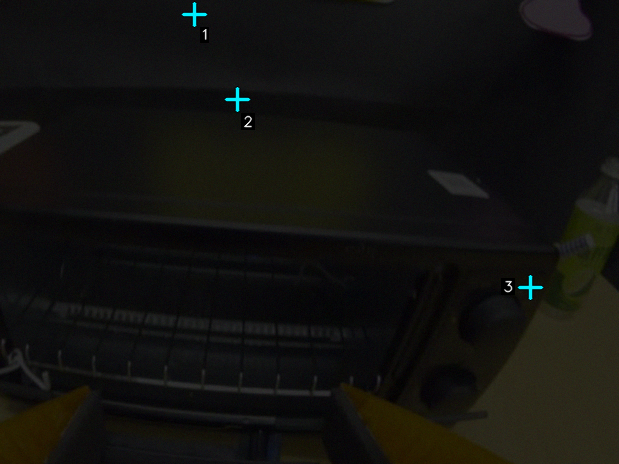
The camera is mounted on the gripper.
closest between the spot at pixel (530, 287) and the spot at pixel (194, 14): the spot at pixel (530, 287)
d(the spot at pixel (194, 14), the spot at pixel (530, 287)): 576 mm
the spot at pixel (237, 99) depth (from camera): 611 mm
